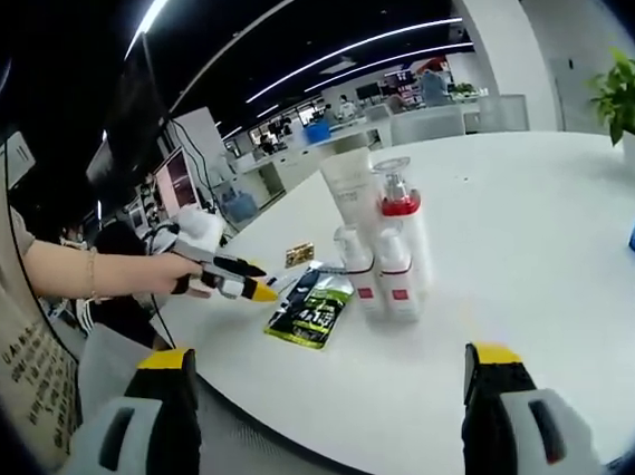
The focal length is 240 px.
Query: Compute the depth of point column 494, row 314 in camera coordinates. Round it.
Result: That's 19 centimeters.
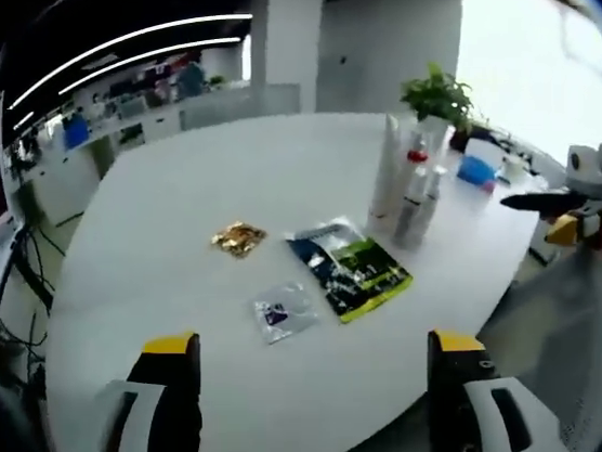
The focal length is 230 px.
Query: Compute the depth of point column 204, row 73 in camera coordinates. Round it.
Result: That's 293 centimeters.
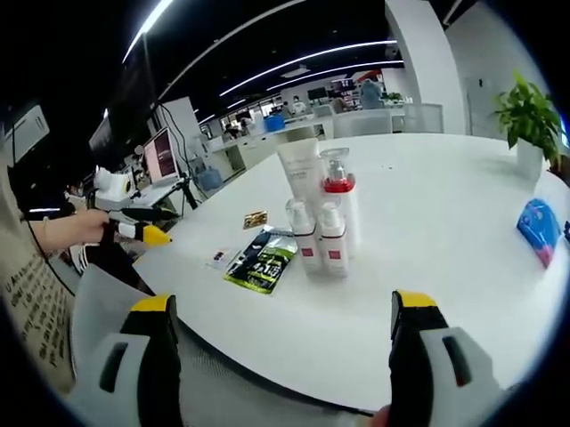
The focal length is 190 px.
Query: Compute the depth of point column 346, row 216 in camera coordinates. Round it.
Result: That's 23 centimeters.
